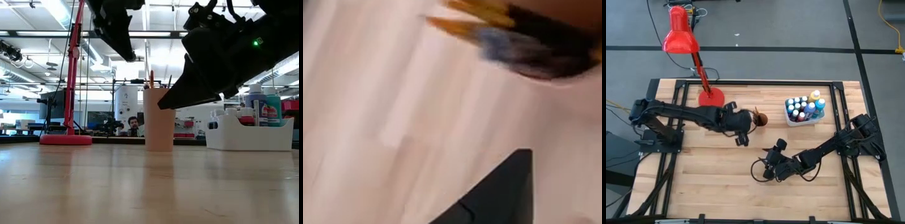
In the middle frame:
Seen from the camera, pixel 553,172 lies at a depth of 11.5 inches.
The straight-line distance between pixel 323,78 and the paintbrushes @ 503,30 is 9.7 inches.
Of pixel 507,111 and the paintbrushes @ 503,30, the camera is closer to the paintbrushes @ 503,30.
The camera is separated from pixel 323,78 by 15.5 inches.
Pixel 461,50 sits 13.5 inches from the camera.
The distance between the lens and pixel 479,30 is 7.2 inches.
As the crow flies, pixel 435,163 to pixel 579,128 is 4.4 inches.
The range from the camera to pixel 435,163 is 13.1 inches.
